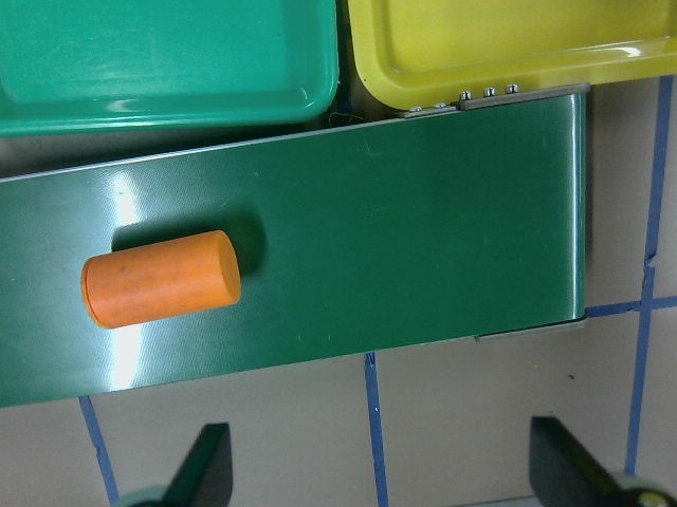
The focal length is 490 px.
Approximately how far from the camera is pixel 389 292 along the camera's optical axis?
12.66 inches

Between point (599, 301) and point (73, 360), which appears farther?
point (599, 301)

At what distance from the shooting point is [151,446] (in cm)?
42.9

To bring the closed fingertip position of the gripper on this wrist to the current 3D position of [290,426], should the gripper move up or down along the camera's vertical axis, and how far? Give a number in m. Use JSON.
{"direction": "down", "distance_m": 0.095}

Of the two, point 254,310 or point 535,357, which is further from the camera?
point 535,357

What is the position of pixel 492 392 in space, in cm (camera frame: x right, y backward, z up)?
(13.0, -43.1, -12.5)

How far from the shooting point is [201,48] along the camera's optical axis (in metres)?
0.333

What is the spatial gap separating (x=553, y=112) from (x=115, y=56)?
289 mm

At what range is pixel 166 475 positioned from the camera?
44.0 centimetres

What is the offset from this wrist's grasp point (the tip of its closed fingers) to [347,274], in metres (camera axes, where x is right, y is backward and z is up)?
(-0.009, -0.158, 0.045)

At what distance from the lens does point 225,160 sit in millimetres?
294

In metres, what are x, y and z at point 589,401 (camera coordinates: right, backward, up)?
(0.221, -0.439, -0.137)

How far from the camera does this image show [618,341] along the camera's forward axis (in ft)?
1.386

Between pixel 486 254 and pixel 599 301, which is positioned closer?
pixel 486 254

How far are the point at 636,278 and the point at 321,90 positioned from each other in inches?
11.78

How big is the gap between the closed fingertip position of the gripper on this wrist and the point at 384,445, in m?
0.306

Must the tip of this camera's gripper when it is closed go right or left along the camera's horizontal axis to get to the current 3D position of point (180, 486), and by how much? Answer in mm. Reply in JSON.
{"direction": "left", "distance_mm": 48}

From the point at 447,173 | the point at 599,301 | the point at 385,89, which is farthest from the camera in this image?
the point at 599,301

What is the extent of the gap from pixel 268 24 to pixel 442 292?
215mm

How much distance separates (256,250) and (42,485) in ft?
1.071

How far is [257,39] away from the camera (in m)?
0.332

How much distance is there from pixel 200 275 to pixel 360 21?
0.187 m

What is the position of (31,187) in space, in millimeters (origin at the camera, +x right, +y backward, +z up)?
(-189, -294, 38)

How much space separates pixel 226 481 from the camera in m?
0.140

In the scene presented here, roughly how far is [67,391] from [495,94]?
341mm

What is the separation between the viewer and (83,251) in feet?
1.010

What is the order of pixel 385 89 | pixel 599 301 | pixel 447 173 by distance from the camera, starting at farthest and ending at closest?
1. pixel 599 301
2. pixel 385 89
3. pixel 447 173
